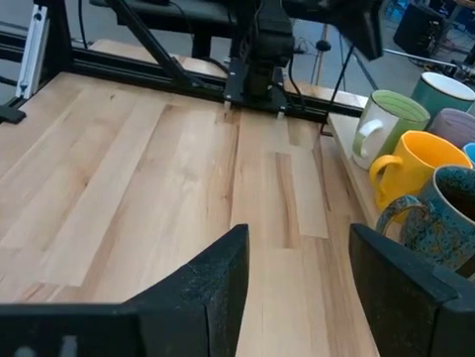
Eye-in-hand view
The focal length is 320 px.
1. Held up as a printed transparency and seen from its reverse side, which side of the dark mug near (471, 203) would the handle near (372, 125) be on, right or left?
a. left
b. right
b
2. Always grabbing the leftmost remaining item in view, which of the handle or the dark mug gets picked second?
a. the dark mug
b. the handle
a
